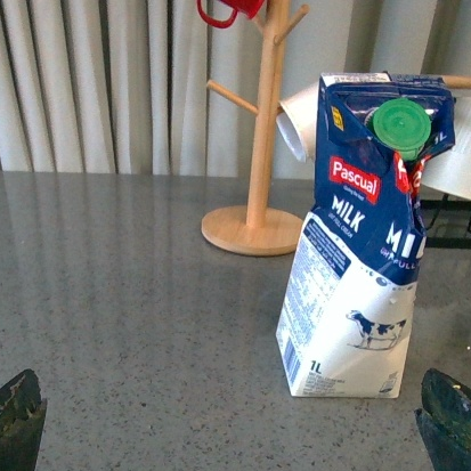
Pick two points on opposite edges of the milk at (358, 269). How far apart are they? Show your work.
Actual size: about 19.6 cm
Endpoints: (337, 396), (392, 77)
Size in pixels = sqrt((392 - 337)^2 + (396 - 77)^2) = 324 px
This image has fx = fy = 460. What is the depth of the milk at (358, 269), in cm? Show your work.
Depth = focal length * actual size / size in pixels = 460 * 19.6 / 324 = 27.8 cm
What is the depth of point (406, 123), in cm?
23.2
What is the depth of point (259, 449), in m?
0.268
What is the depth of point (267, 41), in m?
0.433
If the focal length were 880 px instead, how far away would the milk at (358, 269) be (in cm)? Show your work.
Depth = focal length * actual size / size in pixels = 880 * 19.6 / 324 = 53.2 cm
